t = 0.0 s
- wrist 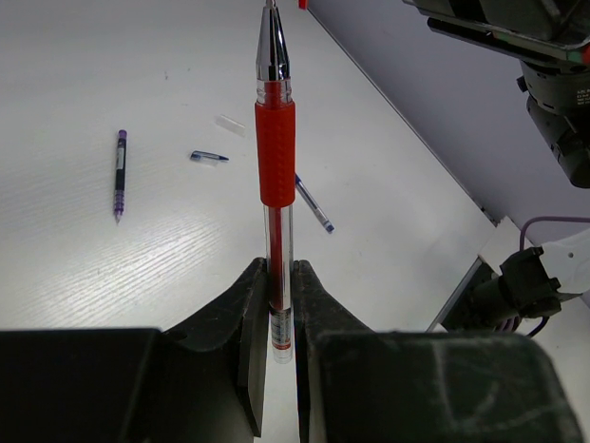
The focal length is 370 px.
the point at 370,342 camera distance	3.3 cm
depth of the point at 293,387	38.9 cm
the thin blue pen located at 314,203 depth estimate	53.6 cm
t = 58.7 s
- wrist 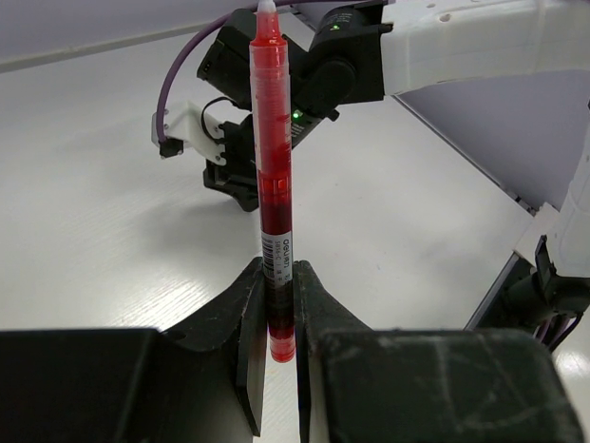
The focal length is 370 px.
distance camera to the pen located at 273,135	10.2 cm
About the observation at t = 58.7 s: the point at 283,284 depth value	12.6 cm
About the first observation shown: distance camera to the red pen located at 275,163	10.0 cm
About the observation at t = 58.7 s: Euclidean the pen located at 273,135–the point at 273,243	3.5 cm
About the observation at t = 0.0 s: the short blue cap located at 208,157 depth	48.3 cm
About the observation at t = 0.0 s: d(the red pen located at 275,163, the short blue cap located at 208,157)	40.3 cm
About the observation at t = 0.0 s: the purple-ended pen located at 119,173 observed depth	40.5 cm
